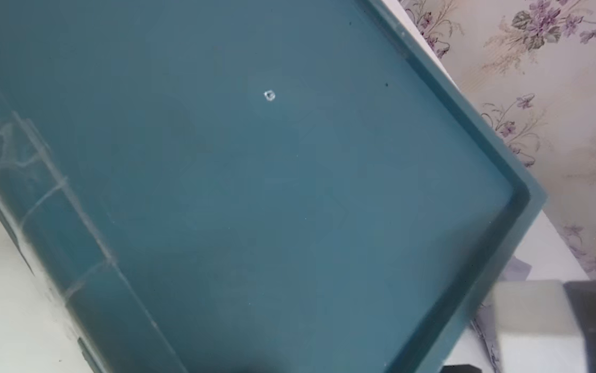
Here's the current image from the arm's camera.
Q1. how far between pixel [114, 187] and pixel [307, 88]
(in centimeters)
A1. Approximately 9.3 centimeters

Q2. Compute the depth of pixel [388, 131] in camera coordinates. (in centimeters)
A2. Approximately 17.5 centimeters

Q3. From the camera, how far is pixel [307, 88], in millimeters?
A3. Approximately 162 millimeters

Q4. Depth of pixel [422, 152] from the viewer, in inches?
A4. Approximately 7.1 inches

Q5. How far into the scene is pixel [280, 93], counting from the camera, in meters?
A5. Approximately 0.154 meters

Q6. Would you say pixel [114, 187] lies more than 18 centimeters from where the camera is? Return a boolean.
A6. False

